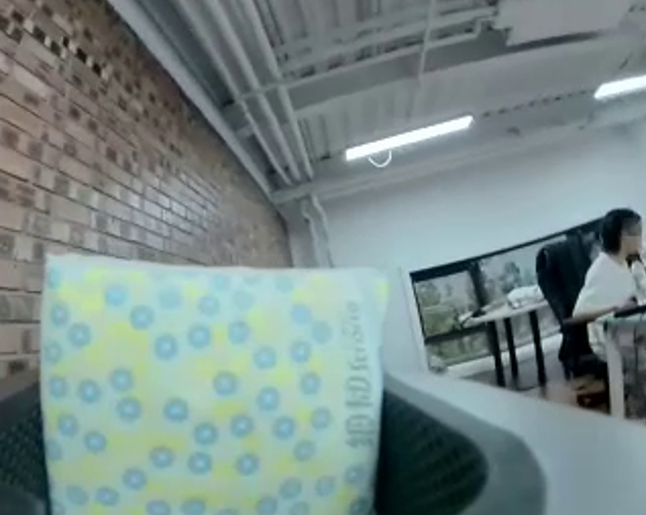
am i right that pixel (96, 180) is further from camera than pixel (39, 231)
Yes.

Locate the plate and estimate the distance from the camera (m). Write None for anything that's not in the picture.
None

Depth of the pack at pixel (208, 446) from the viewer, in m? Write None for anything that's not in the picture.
0.06

